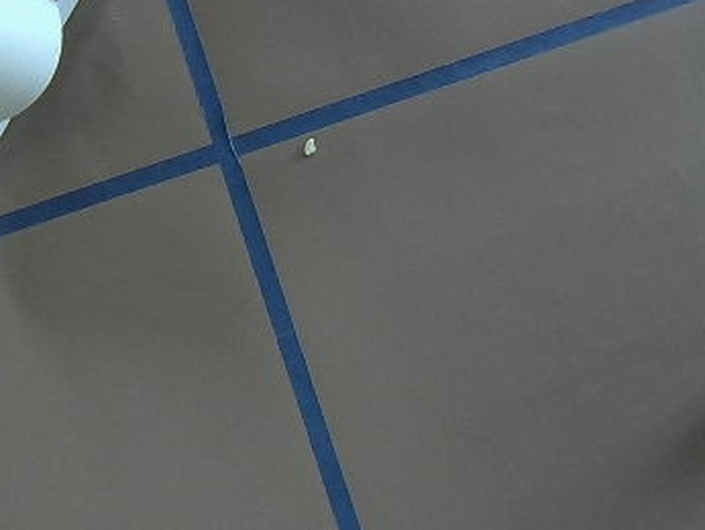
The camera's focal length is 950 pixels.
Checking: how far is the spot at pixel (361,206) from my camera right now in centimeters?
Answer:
Close to 45.0 cm.
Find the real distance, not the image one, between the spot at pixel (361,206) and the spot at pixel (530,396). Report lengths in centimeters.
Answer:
Around 11.9 cm.
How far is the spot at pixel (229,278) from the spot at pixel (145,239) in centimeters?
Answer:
Estimated: 4.4 cm.
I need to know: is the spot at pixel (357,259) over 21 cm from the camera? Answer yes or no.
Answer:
Yes
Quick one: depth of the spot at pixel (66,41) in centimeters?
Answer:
46.5 cm, roughly.
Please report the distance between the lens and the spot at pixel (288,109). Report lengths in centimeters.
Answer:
45.5 cm, roughly.
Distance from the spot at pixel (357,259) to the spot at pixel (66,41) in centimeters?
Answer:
Around 17.6 cm.
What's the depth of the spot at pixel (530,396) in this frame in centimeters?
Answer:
43.9 cm or so.
